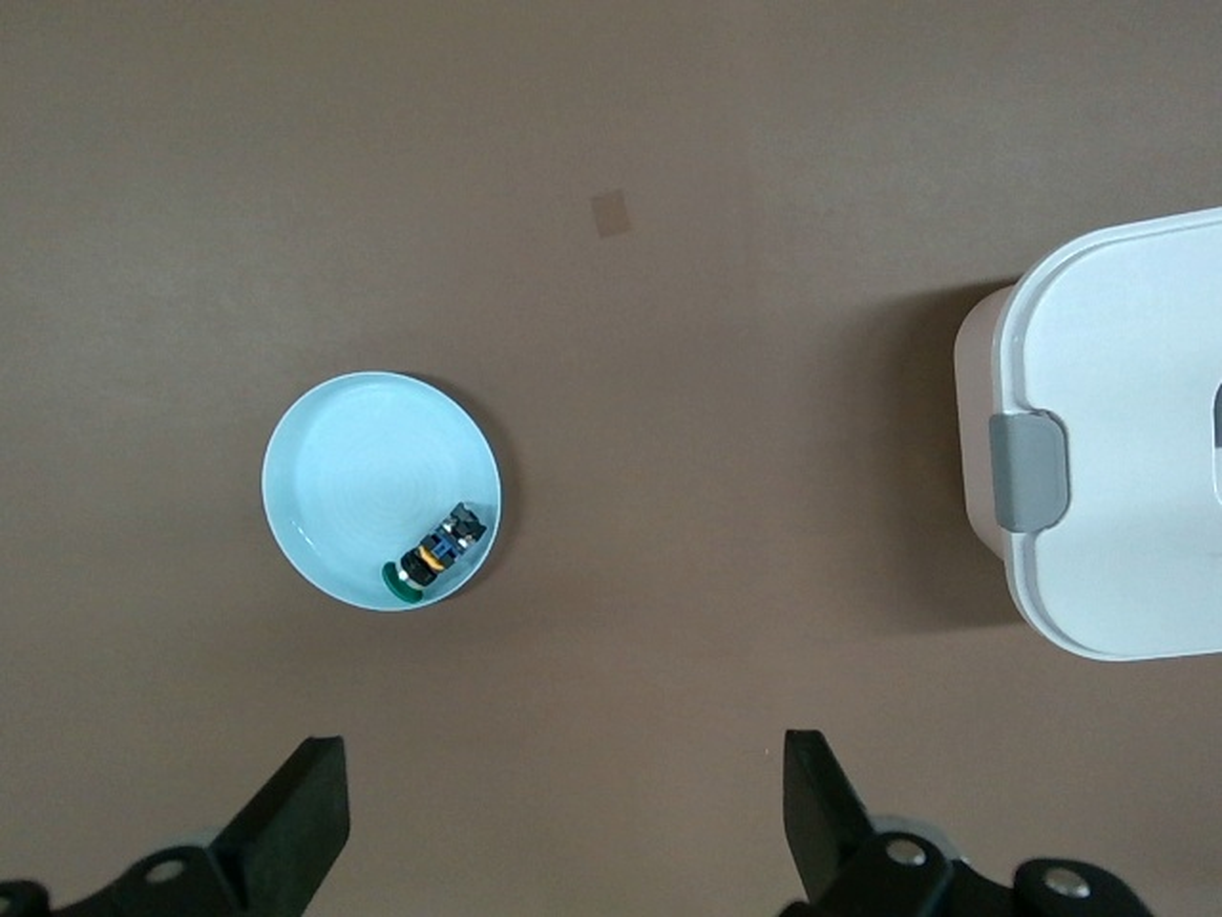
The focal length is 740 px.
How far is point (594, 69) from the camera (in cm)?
51.4
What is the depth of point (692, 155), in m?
0.519
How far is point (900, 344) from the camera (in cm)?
53.1
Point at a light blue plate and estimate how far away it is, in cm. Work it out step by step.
Location: (371, 459)
Edge pixels: (264, 491), (501, 491)
Span in pixels = 501 − 264 = 237 px
Physical span ≈ 18.6 cm
Depth = focal length × physical span / span in pixels = 740 × 18.6 / 237 = 58.1 cm
